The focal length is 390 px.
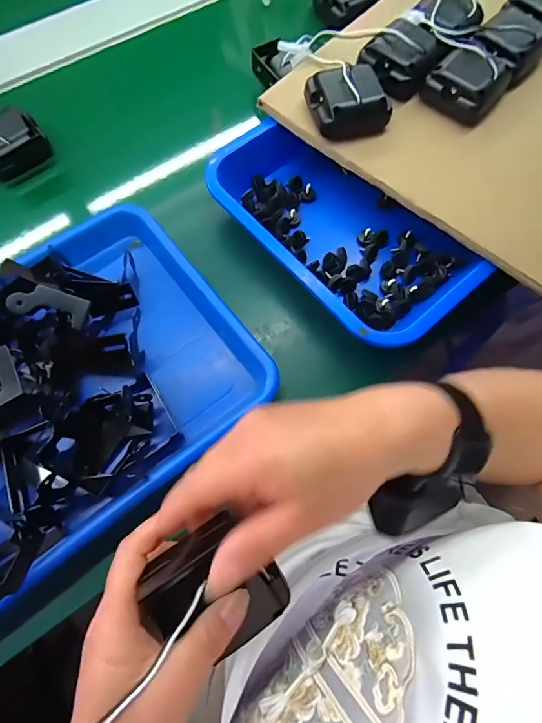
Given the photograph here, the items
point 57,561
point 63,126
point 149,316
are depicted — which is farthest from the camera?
point 63,126

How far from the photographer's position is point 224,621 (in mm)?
211

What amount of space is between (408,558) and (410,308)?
218mm

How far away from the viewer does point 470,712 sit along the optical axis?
0.18 meters

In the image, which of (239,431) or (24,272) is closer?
(239,431)

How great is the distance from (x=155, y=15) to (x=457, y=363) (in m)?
0.96

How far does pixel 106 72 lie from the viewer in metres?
0.87

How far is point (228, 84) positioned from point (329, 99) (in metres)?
0.73

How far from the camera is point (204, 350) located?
35.7 centimetres

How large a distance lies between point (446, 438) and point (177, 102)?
104.9 cm

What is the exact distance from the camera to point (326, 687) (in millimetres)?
219

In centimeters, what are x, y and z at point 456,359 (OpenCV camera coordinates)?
(49.3, -0.6, 102.6)

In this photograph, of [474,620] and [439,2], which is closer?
[474,620]

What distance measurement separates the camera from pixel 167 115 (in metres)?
0.96

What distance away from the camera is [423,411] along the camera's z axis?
0.706ft

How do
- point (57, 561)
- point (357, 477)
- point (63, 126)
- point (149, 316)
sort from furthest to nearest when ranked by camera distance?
point (63, 126)
point (149, 316)
point (57, 561)
point (357, 477)

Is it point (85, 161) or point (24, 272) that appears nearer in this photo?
point (24, 272)

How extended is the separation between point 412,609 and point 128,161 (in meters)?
1.12

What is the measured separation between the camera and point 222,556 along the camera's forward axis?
183 mm

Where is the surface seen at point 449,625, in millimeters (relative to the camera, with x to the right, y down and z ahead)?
(95, 141, 207)

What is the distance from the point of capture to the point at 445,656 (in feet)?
0.65

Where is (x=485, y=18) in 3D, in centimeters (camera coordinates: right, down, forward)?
(23.7, -37.9, 42.7)

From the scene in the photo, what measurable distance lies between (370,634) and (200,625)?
0.10m
